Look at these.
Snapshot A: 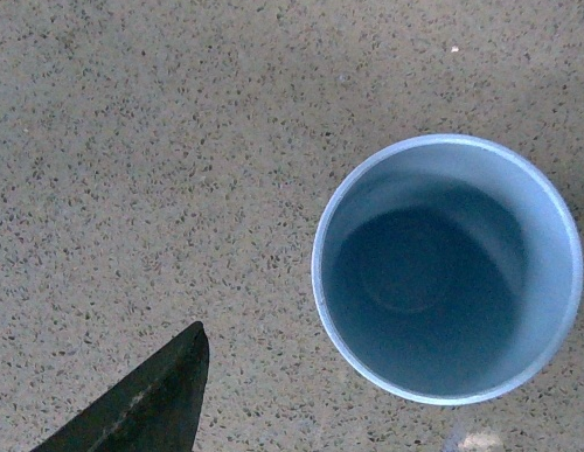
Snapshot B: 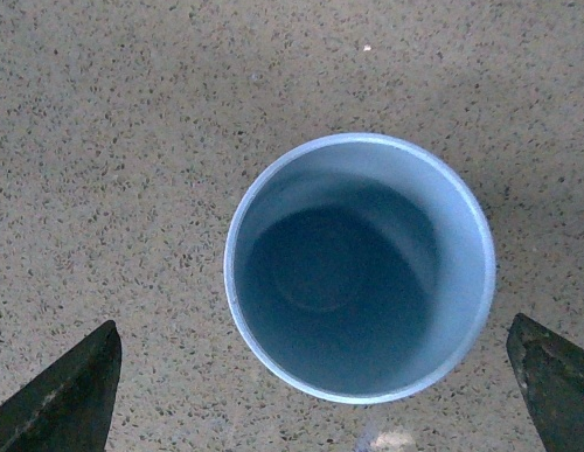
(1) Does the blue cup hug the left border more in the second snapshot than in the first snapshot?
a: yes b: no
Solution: a: yes
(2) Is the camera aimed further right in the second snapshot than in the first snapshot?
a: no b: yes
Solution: b: yes
